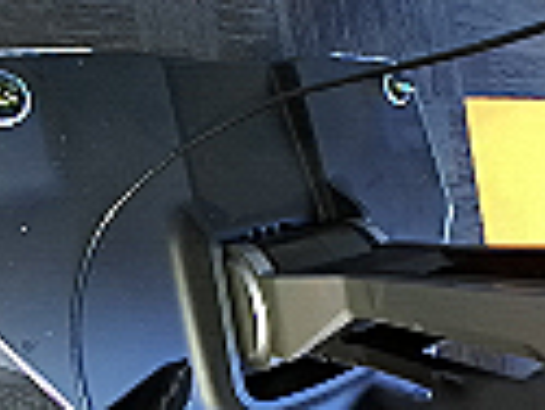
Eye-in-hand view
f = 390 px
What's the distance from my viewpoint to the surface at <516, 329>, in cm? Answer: About 18.9cm
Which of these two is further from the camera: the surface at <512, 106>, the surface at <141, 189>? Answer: The surface at <512, 106>
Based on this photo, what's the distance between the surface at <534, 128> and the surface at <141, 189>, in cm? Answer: About 140.9cm
